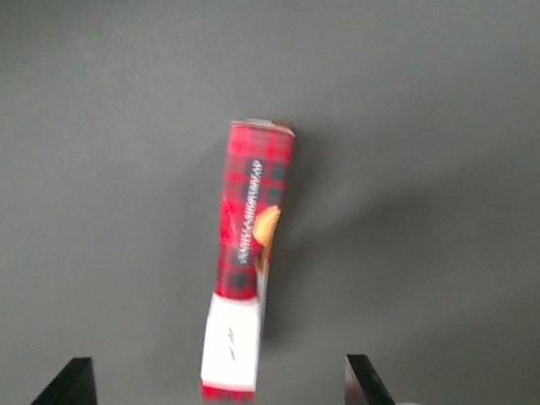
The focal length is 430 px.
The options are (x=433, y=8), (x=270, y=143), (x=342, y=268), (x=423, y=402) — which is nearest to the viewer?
(x=270, y=143)

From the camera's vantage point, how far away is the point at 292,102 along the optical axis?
36.8 cm

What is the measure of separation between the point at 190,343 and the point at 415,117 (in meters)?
0.294

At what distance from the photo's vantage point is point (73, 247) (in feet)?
1.290

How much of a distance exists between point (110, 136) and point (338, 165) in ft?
0.660

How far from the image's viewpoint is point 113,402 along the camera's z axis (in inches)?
16.86

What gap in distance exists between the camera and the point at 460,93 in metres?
0.369

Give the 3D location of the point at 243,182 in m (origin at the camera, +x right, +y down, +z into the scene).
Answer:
(-0.018, -0.013, 0.287)

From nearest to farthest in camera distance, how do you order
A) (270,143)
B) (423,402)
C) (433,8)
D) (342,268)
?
(270,143)
(433,8)
(342,268)
(423,402)

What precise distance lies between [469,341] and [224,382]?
248 millimetres

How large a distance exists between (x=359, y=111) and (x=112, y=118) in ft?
0.696

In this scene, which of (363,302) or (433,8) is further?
(363,302)

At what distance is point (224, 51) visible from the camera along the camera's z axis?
359 millimetres

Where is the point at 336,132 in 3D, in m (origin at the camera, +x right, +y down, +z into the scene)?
(0.057, -0.060, 0.374)

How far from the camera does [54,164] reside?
0.377 m

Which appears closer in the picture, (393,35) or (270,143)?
(270,143)

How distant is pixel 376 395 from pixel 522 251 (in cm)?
34.5

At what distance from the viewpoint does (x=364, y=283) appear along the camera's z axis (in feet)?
1.322

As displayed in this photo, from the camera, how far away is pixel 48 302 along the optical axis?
1.327 ft

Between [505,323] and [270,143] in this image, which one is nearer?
[270,143]

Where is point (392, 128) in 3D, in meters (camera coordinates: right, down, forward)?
(0.104, -0.062, 0.374)

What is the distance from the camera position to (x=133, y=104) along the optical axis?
0.367m

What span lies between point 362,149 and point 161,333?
0.258 meters
